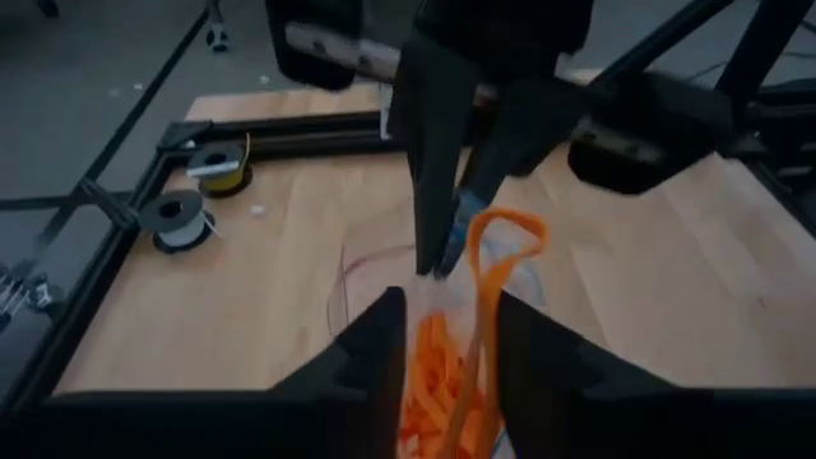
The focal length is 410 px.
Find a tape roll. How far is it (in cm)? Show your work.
Pixel: (174, 217)
Opposite edges: (162, 194), (192, 247)
Apparent size = sqrt((192 - 162)**2 + (247 - 194)**2) = 61 px
Actual size ~ 6.8 cm
Depth = focal length * actual size / apparent size = 410 * 6.8 / 61 = 45.7 cm
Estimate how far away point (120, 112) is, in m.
2.03
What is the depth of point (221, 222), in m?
0.47
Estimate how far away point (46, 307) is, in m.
0.39
